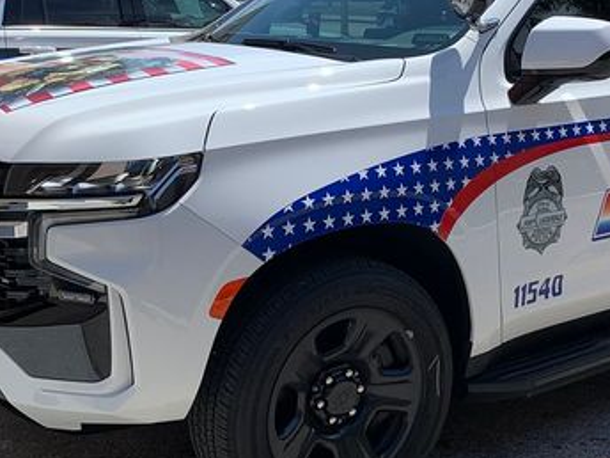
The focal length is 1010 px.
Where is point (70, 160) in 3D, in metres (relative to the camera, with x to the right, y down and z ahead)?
(-0.59, -0.18, 2.61)

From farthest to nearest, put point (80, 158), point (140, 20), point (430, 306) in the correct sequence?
point (140, 20) → point (430, 306) → point (80, 158)

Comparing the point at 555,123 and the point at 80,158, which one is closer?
the point at 80,158

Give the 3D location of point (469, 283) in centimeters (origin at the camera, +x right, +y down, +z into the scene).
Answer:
(51, 17, 315)

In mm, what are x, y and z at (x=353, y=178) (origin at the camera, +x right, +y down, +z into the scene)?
(139, -144, 2864)

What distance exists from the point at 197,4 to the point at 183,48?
16.5 ft

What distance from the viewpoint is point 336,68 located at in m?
3.04

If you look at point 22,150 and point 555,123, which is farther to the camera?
point 555,123

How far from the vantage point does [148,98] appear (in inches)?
110

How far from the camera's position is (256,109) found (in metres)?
2.77

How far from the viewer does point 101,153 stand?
2609 mm

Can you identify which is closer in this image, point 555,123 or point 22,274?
point 22,274

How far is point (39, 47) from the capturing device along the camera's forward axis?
7571 mm

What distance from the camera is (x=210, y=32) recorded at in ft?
13.5

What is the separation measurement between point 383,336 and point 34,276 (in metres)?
1.02

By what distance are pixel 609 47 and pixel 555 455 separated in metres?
1.51

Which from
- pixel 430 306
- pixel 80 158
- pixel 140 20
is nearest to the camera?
pixel 80 158

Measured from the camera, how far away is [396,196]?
9.62ft

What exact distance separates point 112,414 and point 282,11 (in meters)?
1.85

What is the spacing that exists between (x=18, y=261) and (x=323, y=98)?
3.06 ft

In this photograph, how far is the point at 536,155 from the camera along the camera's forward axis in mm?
3232

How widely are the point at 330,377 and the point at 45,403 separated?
793 mm

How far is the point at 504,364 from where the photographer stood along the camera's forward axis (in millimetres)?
3464
